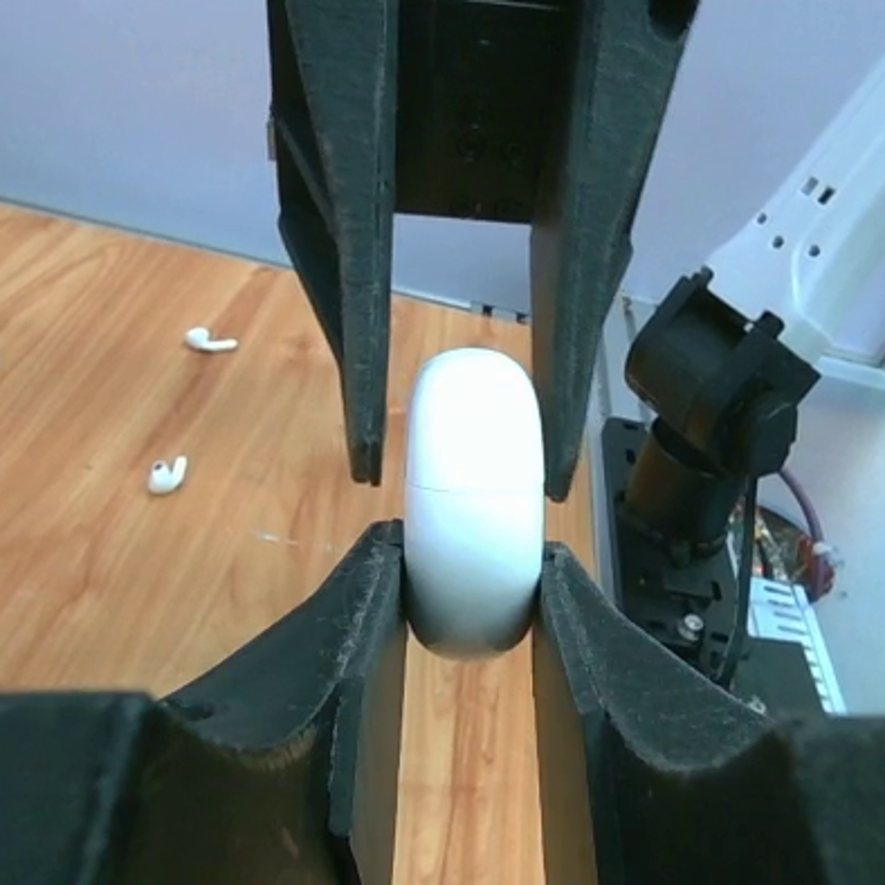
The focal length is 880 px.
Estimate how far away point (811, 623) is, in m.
0.492
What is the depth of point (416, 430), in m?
0.124
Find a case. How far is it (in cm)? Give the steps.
Location: (477, 484)
Endpoints: (473, 349), (473, 657)
Apparent size = 657 - 349 = 308 px
Physical size ~ 4.5 cm
Depth = focal length * physical size / apparent size = 880 * 4.5 / 308 = 12.9 cm
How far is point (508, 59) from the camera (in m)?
0.170
